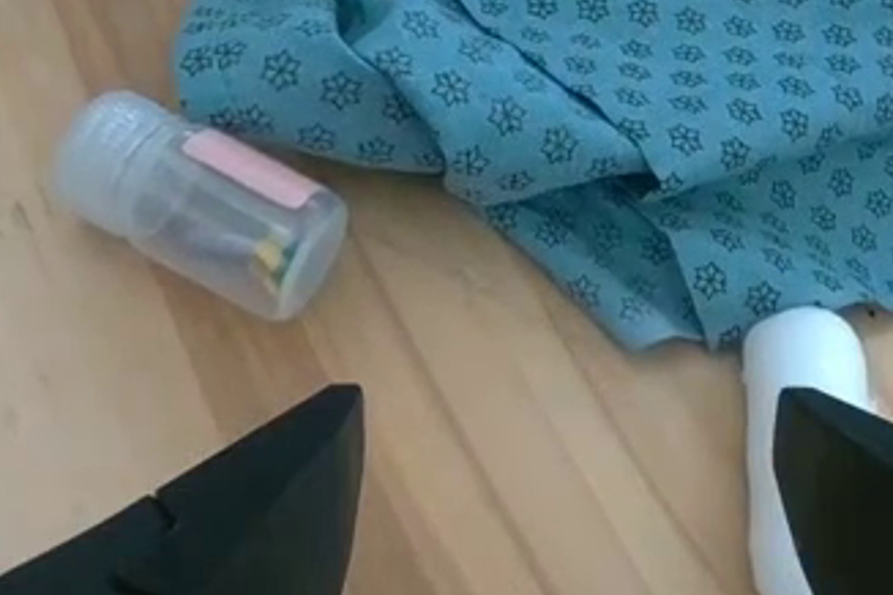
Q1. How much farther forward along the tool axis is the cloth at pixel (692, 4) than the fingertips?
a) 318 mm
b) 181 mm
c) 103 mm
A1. b

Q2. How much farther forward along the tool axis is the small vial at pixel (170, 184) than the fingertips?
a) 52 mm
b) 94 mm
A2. b

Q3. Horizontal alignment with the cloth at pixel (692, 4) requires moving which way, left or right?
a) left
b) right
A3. b

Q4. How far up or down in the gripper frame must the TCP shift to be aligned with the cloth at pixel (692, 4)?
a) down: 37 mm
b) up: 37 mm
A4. b

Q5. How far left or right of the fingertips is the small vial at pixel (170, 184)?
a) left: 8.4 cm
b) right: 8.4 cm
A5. a

